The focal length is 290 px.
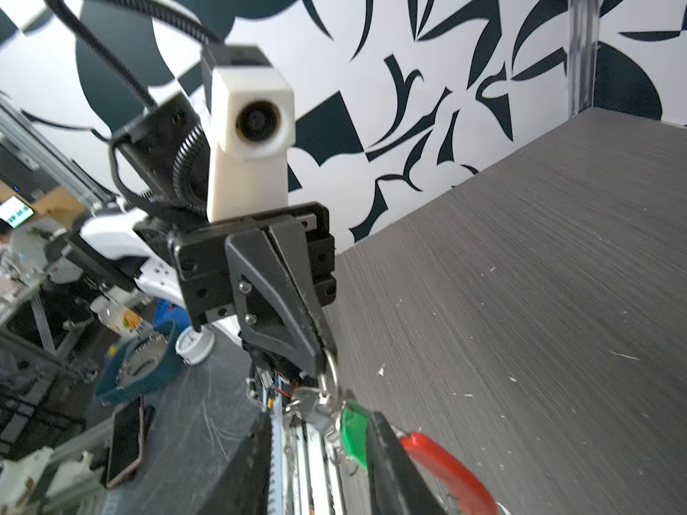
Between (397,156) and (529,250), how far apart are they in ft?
1.122

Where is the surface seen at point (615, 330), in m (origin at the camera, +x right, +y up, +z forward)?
(0.329, -0.083, 0.379)

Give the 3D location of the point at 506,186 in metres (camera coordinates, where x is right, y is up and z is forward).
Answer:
(0.329, 0.136, 0.620)

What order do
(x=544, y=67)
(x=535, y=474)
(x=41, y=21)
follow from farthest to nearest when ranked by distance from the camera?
(x=544, y=67) → (x=41, y=21) → (x=535, y=474)

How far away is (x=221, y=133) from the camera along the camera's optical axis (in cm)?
12.3

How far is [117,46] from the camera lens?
1.542ft

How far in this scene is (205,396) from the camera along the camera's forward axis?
59.6cm

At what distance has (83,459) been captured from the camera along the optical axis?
2.016ft

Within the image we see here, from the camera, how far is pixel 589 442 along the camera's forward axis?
323mm

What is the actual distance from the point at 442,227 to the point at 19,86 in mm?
824

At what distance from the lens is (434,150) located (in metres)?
0.713

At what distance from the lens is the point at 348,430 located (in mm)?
113

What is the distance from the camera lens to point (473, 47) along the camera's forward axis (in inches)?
24.05

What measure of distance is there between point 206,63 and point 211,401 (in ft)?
2.038

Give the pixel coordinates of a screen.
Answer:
(18,213)

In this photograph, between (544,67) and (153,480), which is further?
(544,67)

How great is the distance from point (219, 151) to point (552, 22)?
2.561 ft

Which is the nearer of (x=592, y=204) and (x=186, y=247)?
(x=186, y=247)
